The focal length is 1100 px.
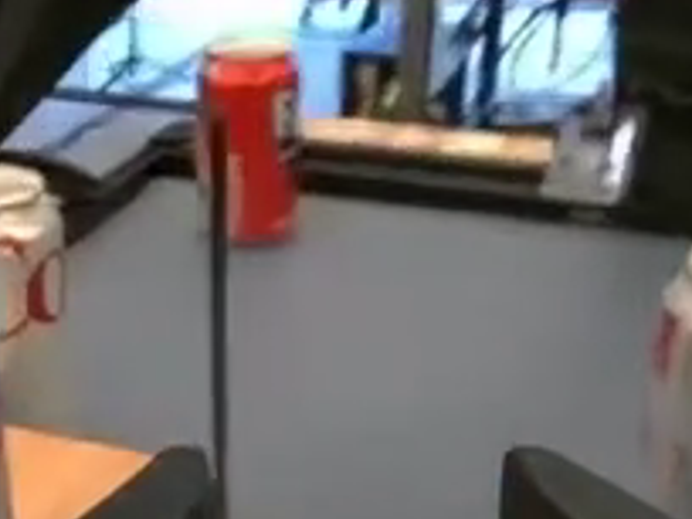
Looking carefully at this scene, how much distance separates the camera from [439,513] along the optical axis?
46.3 centimetres

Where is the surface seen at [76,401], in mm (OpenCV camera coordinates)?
(-134, 70, 530)

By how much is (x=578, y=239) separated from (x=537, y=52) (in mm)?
2614

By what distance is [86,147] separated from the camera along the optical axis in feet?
2.627

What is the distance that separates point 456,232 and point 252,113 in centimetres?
17.5

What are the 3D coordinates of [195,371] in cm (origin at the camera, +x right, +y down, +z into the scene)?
(-7.9, 5.8, 56.1)

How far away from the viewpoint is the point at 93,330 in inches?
23.53

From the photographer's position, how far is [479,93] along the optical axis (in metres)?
3.081

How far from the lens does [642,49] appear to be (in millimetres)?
694

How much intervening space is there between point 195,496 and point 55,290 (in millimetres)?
372

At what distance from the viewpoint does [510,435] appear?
52.2cm

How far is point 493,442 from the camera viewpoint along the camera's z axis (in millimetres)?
515

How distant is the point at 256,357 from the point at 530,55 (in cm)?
283.3

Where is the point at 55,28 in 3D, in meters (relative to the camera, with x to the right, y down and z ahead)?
(-0.084, -0.066, 0.315)

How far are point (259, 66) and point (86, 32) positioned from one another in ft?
1.123

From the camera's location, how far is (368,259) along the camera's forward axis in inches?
27.74

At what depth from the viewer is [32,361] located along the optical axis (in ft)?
1.450
